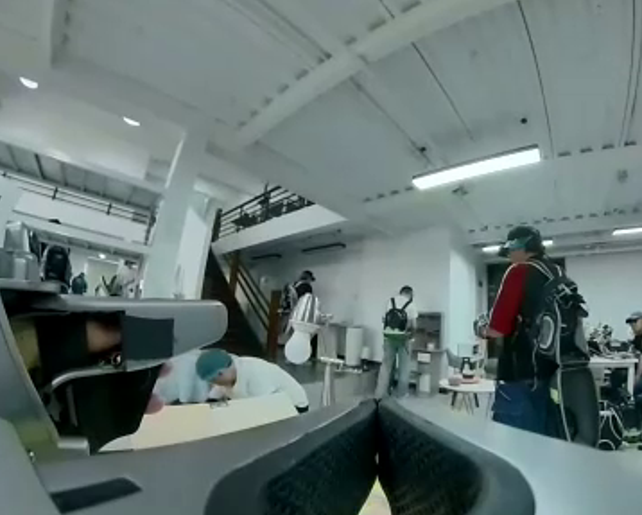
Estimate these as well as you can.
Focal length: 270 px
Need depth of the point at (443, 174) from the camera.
It's roughly 2.302m from the lens.
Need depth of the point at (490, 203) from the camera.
It's roughly 3.464m from the lens.
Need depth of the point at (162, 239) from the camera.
It's roughly 2.213m from the lens.
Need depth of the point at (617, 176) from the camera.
It's roughly 2.032m from the lens.
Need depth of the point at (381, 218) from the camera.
It's roughly 4.545m from the lens.
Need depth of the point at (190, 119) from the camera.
It's roughly 2.451m from the lens.
